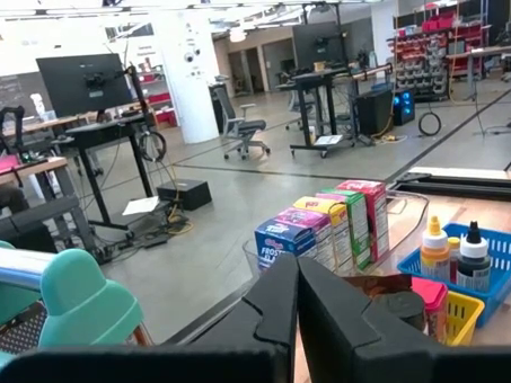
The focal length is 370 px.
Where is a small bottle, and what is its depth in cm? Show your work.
Pixel: (474, 263)
Endpoints: (472, 289), (478, 229)
Span in the image = sqrt((478 - 472)^2 + (289 - 229)^2) = 60 px
Actual span: about 6.9 cm
Distance = focal length * actual span / span in the image = 370 * 6.9 / 60 = 42.5 cm
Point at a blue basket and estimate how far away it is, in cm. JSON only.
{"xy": [509, 246], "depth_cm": 47.1}
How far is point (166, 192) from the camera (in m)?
3.194
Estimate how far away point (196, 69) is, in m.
4.552
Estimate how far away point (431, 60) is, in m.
4.221
